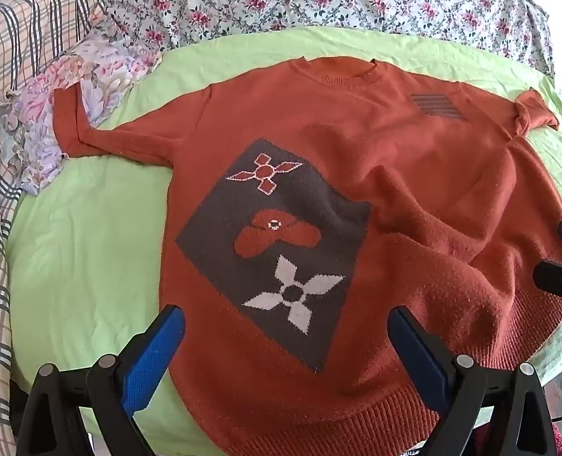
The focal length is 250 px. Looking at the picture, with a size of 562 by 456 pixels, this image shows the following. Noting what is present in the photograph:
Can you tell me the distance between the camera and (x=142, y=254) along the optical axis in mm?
229

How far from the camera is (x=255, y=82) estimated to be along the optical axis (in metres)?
0.382

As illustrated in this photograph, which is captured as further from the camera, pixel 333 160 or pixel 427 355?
pixel 333 160

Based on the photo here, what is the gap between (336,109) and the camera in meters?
0.325

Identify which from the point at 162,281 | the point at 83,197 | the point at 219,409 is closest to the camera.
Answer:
the point at 219,409

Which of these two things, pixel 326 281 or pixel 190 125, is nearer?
pixel 326 281

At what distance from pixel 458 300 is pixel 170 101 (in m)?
0.503

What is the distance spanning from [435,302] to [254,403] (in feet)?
0.453

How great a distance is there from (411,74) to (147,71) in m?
0.594

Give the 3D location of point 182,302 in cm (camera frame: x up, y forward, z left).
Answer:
(-6.0, 18.7, 8.0)

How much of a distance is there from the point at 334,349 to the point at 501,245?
0.587 feet

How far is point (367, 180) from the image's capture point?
235mm

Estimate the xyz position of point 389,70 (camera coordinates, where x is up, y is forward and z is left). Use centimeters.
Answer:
(29.7, 37.5, -20.0)

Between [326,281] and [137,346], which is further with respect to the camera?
[326,281]

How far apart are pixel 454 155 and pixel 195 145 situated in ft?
1.083

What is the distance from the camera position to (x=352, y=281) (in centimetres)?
17.5

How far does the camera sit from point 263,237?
0.689 ft

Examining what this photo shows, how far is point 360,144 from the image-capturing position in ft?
0.855

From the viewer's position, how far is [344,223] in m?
0.214

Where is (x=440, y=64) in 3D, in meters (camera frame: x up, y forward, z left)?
(0.366, 0.390, -0.349)

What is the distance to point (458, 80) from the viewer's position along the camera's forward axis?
36.6 centimetres

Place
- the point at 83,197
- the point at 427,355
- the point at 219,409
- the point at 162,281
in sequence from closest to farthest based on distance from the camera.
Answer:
1. the point at 427,355
2. the point at 219,409
3. the point at 162,281
4. the point at 83,197

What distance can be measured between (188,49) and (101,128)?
0.297 metres
